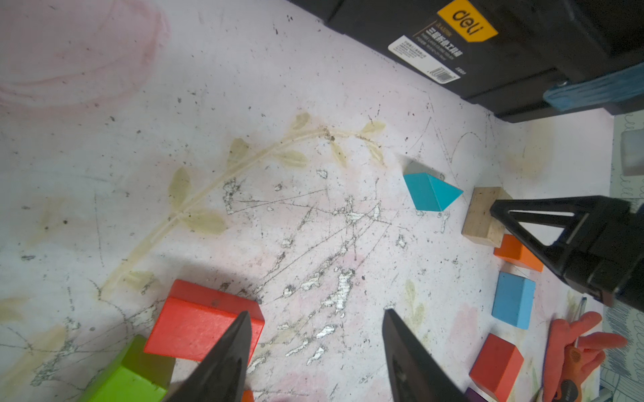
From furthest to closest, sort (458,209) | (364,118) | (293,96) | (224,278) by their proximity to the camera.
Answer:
(458,209) → (364,118) → (293,96) → (224,278)

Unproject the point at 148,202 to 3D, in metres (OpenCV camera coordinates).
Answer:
(-0.109, 0.004, 0.145)

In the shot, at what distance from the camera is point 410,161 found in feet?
0.783

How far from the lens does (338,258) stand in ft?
0.666

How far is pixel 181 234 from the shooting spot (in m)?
0.153

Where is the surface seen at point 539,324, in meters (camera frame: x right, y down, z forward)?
(0.351, 0.190, 0.356)

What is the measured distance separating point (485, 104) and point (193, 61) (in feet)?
1.038

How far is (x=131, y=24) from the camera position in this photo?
0.140 meters

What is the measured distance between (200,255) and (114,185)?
2.55 inches

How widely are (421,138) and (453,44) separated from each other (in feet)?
0.271

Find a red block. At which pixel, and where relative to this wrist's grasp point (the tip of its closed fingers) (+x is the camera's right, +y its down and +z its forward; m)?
[206,324], offset (-0.066, 0.020, 0.038)

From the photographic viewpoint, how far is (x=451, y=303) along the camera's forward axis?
0.267 meters

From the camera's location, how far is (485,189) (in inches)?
10.83

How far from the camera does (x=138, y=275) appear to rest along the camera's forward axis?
143mm

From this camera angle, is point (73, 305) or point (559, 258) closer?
point (73, 305)

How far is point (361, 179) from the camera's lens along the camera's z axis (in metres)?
0.213

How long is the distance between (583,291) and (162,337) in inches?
12.14

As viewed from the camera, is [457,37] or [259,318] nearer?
[259,318]
